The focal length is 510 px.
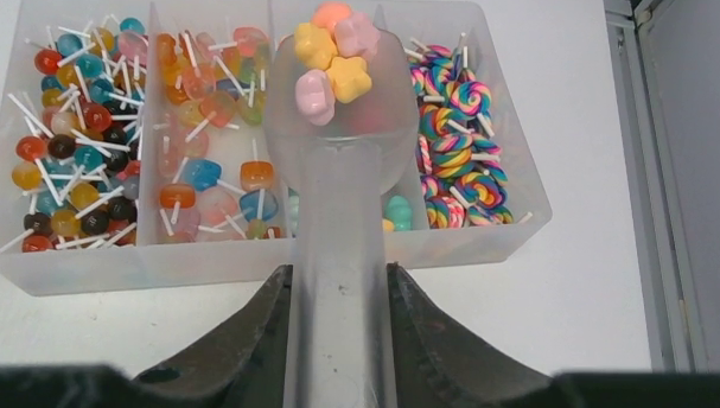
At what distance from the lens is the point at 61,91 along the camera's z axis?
0.992 ft

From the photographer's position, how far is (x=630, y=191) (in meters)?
0.388

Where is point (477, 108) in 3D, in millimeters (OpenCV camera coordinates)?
(79, -64, 349)

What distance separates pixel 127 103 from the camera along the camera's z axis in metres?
0.308

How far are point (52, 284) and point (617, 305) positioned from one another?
0.335 m

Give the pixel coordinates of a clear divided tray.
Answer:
(69, 272)

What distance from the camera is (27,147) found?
0.890 feet

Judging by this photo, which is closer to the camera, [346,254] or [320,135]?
[346,254]

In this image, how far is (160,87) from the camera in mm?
312

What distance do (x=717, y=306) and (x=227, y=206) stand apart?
331mm

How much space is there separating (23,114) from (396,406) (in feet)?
0.912

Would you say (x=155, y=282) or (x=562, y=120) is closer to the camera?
(x=155, y=282)

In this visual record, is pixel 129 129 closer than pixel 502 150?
Yes

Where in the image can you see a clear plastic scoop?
[343, 142]

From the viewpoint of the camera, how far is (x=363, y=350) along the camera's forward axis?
0.116 m

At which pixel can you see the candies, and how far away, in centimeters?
[88,128], 29.4 centimeters

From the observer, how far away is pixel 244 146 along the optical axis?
1.102 feet

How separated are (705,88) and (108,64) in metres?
0.439

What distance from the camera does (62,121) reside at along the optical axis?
11.26 inches

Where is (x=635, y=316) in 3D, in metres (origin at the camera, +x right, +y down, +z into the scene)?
(0.177, 0.072, 0.330)
